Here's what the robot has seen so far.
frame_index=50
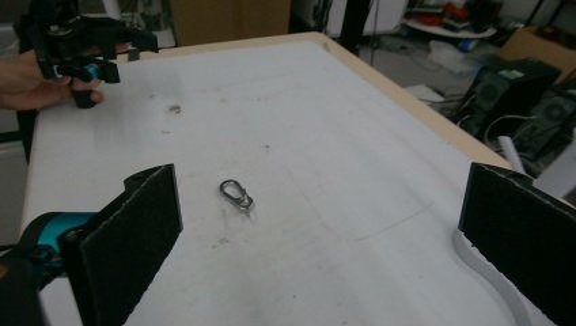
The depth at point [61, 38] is 33 centimeters.
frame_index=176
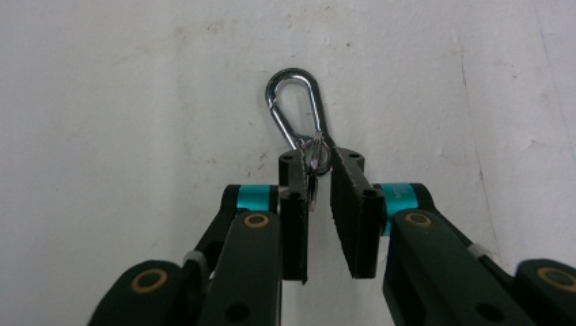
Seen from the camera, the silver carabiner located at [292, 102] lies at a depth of 13 centimeters.
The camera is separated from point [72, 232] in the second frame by 13 centimeters.
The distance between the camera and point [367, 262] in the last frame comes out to 8 centimeters.
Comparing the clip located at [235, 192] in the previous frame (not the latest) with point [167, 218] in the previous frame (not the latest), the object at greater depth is the clip located at [235, 192] in the previous frame (not the latest).
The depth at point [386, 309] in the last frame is 11 centimeters.
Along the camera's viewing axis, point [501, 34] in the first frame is 280 centimeters out.
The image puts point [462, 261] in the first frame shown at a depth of 28 centimeters.
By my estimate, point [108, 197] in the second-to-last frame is 31 centimeters from the camera.
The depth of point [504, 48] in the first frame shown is 235 centimeters.
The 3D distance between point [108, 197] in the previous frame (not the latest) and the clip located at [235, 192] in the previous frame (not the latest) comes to 13 centimeters.
